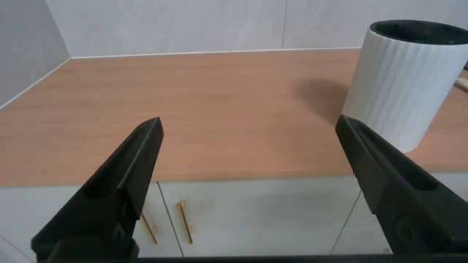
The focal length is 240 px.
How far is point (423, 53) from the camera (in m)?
0.33
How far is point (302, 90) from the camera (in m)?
0.64
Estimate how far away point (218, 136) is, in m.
0.49
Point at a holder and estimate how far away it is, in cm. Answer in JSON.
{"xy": [401, 80], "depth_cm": 36.2}
